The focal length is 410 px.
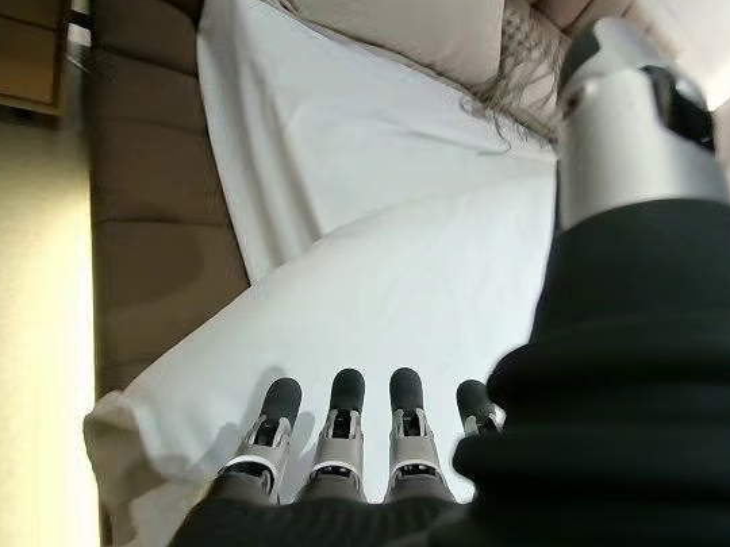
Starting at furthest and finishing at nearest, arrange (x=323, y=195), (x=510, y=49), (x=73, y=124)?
(x=510, y=49) → (x=73, y=124) → (x=323, y=195)

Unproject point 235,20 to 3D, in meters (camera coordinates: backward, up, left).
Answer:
(-0.715, 0.420, 0.212)

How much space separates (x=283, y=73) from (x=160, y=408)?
0.52 metres

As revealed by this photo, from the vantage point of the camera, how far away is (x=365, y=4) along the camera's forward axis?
82.6cm

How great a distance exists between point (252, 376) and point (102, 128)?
53.6 cm

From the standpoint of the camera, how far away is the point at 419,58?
95.0cm

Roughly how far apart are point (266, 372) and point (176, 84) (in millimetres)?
653

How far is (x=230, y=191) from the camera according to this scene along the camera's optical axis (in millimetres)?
634

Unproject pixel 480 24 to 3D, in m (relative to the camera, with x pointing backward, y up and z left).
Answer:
(-1.013, 0.595, -0.280)

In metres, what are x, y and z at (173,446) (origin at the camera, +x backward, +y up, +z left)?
(-0.301, -0.125, 0.136)

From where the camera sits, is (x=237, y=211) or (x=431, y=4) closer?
(x=237, y=211)

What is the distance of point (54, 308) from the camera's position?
0.64 m

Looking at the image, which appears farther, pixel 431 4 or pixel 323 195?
pixel 431 4

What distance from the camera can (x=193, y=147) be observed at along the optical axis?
26.76 inches

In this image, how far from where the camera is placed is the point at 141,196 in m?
0.59

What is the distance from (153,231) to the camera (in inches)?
22.08

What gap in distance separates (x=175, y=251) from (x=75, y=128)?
446 millimetres

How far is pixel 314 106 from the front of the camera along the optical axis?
0.63 metres

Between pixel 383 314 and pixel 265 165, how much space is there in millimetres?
328

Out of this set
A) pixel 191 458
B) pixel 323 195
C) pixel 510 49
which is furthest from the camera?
pixel 510 49

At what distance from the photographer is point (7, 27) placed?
691 millimetres

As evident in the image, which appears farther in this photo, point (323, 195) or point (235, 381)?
point (323, 195)

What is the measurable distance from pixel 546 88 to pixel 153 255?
1076 millimetres
